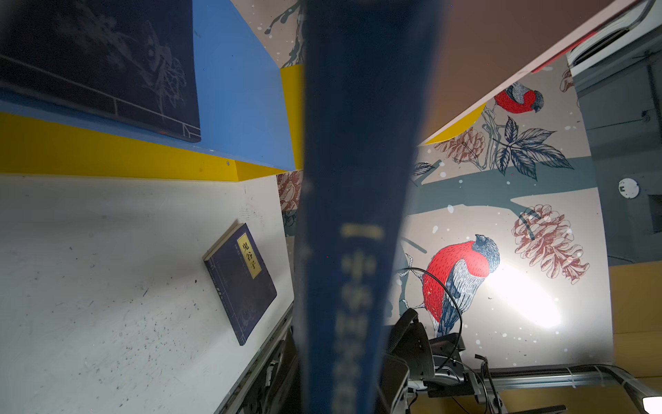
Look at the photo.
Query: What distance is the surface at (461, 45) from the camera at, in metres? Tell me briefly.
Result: Close to 0.234 metres.
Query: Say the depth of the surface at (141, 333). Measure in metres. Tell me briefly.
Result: 0.270 metres from the camera.
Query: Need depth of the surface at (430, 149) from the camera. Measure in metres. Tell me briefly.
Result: Roughly 0.746 metres.
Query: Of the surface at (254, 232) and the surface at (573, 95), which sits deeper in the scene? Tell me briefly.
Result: The farther one is the surface at (573, 95).
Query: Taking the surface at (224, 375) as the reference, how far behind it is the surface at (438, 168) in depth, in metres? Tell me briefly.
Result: The gap is 0.346 metres.
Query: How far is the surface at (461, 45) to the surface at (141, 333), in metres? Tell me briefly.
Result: Just about 0.457 metres.
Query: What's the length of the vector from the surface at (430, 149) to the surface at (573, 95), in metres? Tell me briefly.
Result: Somewhere around 0.420 metres.
